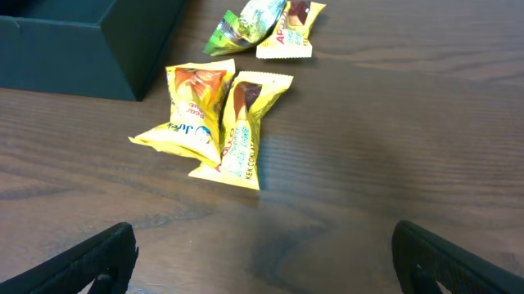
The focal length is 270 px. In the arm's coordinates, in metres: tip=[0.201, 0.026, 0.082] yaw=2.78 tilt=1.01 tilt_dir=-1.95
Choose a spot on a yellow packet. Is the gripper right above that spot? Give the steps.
Yellow packet: pixel (259, 86)
Where the gripper would land: (255, 277)
Error right in the picture ≈ -0.001 m
Error up in the picture ≈ 0.140 m
Picture right, in the arm's axes = (cos(yaw), sin(yaw)) = (cos(2.78), sin(2.78)) = (-0.935, 0.354)
Picture up, in the arm's axes = (-sin(yaw), cos(yaw)) = (-0.354, -0.935)
Move = error right * picture right + error up * picture up = -0.001 * (-0.935, 0.354) + 0.140 * (-0.354, -0.935) = (-0.049, -0.131) m
Target = tip + move = (0.201, 0.026) + (-0.049, -0.131) = (0.152, -0.105) m
Distance to move = sqrt((-0.049)^2 + (-0.131)^2) = 0.140 m
Lined up (within 0.02 m)? 0.140 >= 0.02, so no
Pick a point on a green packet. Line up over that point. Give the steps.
Green packet: pixel (241, 32)
Where the gripper would land: (255, 277)
Error right in the picture ≈ -0.019 m
Error up in the picture ≈ 0.211 m
Picture right, in the arm's axes = (cos(yaw), sin(yaw)) = (cos(2.78), sin(2.78)) = (-0.935, 0.354)
Picture up, in the arm's axes = (-sin(yaw), cos(yaw)) = (-0.354, -0.935)
Move = error right * picture right + error up * picture up = -0.019 * (-0.935, 0.354) + 0.211 * (-0.354, -0.935) = (-0.057, -0.204) m
Target = tip + move = (0.201, 0.026) + (-0.057, -0.204) = (0.144, -0.178) m
Distance to move = sqrt((-0.057)^2 + (-0.204)^2) = 0.212 m
Lined up before the move (within 0.02 m)? 0.212 >= 0.02, so no
